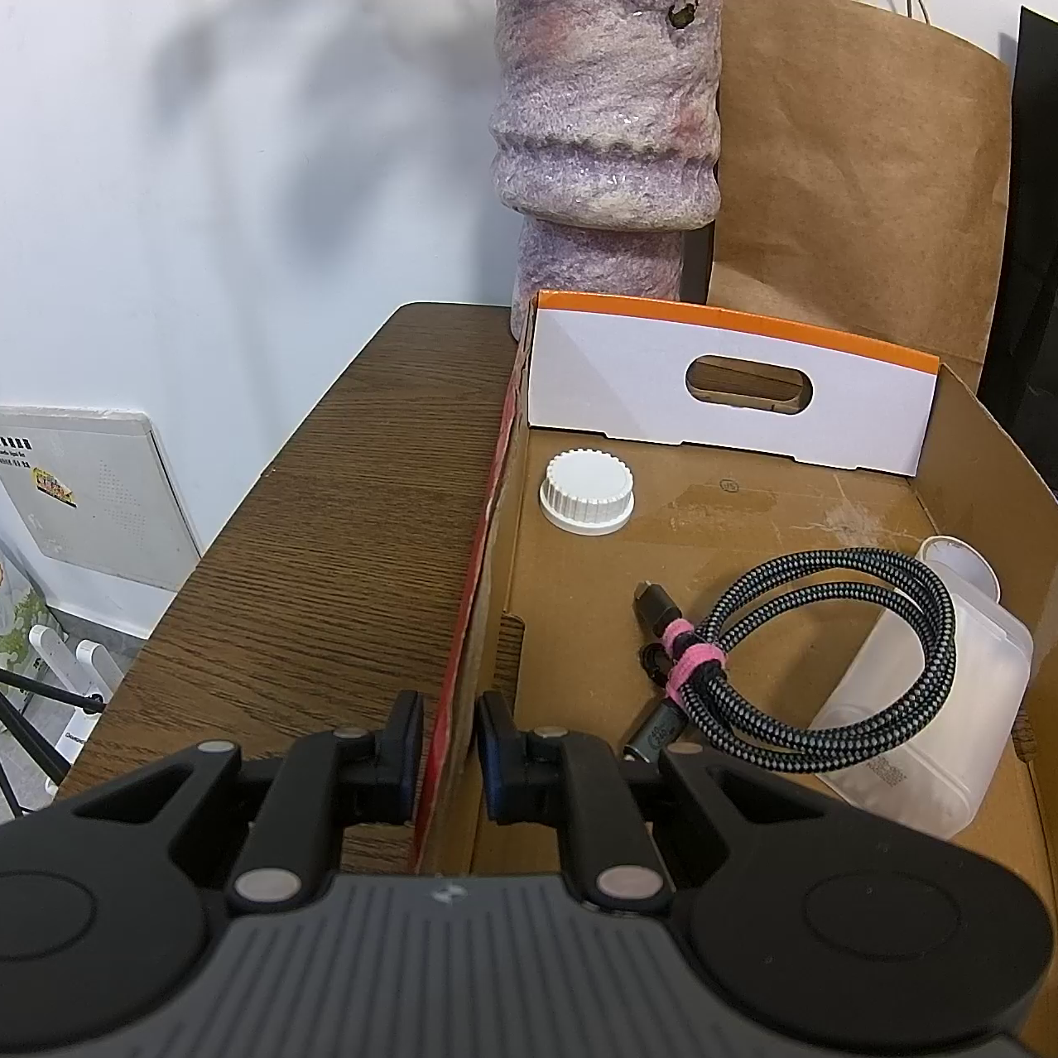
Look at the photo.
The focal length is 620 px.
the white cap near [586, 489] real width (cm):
3.9
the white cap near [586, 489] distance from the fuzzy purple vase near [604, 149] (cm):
16.9
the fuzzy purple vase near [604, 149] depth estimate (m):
0.245
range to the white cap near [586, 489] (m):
0.245
